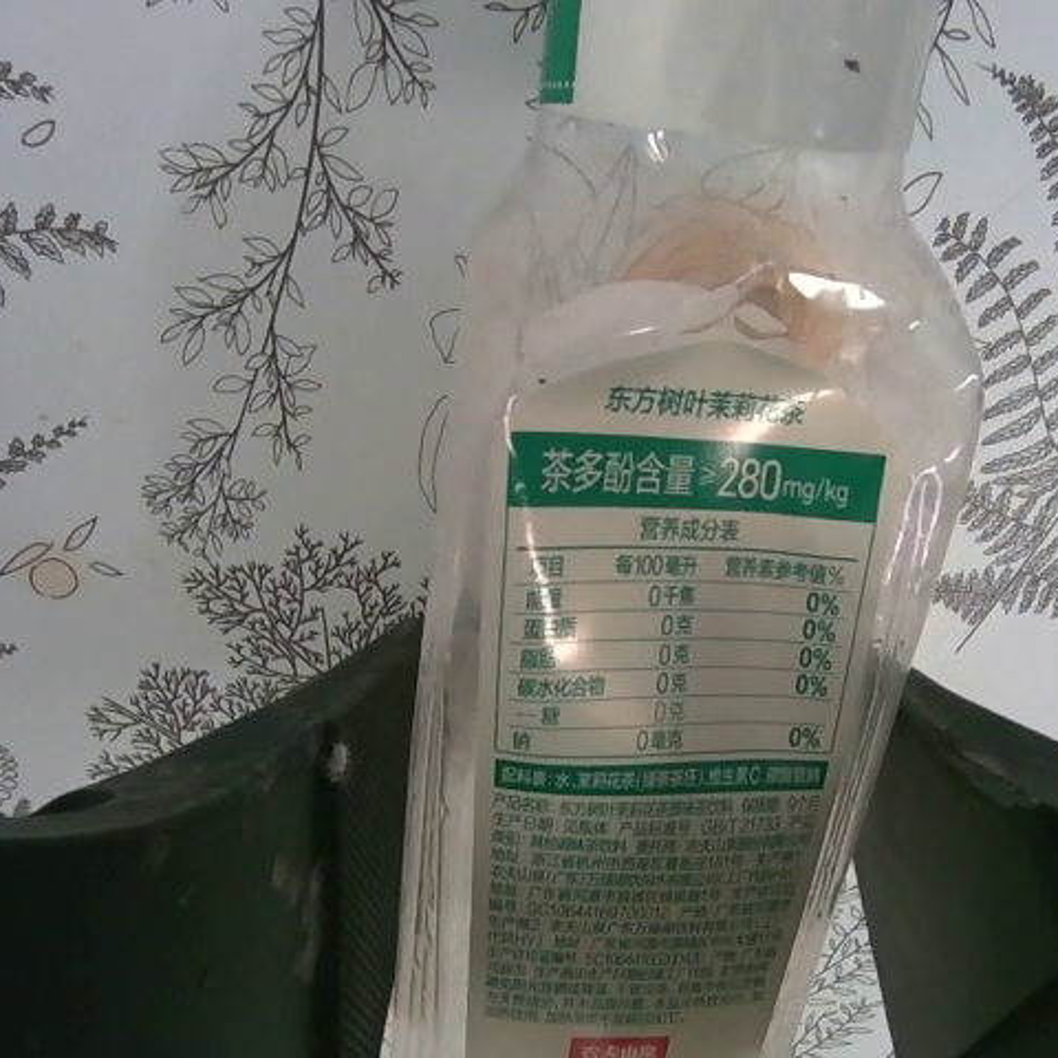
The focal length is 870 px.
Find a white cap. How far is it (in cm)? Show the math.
Pixel: (823, 76)
Edges: (545, 76), (922, 76)
Size in pixels = 922 - 545 = 377 px
Physical size: about 5.6 cm
Depth = focal length * physical size / size in pixels = 870 * 5.6 / 377 = 12.9 cm
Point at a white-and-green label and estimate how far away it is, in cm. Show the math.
Pixel: (671, 682)
Edges: (481, 693), (860, 718)
Size in pixels = sqrt((860 - 481)^2 + (718 - 693)^2) = 380 px
Physical size: about 4.4 cm
Depth = focal length * physical size / size in pixels = 870 * 4.4 / 380 = 10.1 cm
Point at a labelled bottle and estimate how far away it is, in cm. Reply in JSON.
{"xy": [710, 439], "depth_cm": 8.9}
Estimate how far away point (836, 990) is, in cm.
19.7
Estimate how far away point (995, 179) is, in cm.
13.4
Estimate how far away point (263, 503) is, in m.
0.140
